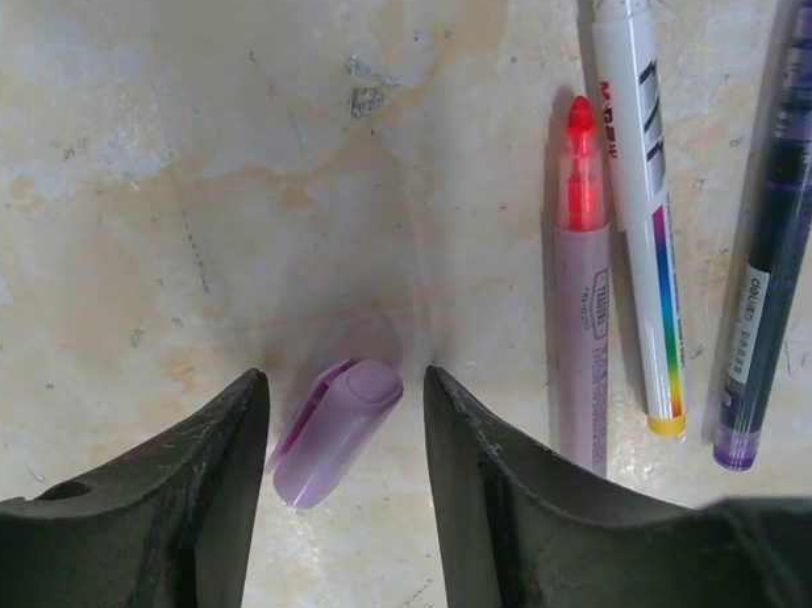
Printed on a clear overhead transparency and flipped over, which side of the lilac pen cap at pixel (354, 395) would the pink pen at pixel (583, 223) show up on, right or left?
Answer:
Left
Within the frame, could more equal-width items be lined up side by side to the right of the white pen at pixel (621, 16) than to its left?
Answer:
No
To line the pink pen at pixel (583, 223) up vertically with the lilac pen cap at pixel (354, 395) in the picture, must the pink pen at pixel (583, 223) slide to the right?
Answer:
No
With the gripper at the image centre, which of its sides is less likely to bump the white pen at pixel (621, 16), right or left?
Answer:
Left
